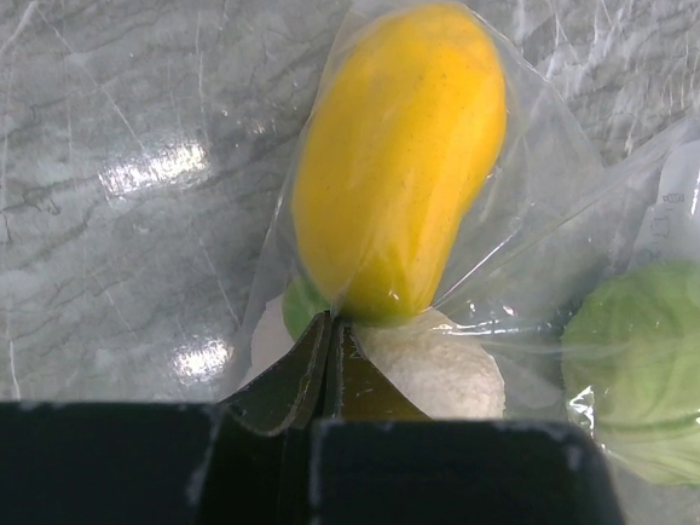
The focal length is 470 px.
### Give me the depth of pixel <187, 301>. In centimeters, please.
20.3 cm

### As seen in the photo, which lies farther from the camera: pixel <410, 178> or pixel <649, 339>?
Pixel <649, 339>

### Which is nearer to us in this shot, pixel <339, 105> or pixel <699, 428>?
Pixel <339, 105>

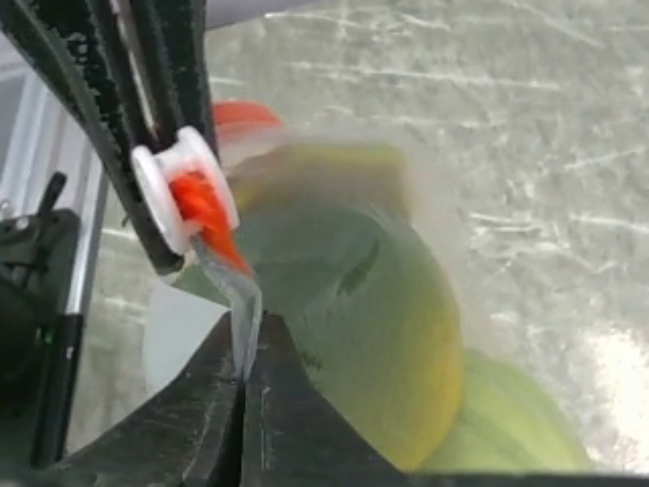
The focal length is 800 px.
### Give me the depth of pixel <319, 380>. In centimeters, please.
15.7 cm

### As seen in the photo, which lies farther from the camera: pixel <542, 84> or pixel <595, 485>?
Pixel <542, 84>

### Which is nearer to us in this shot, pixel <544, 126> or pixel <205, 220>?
Pixel <205, 220>

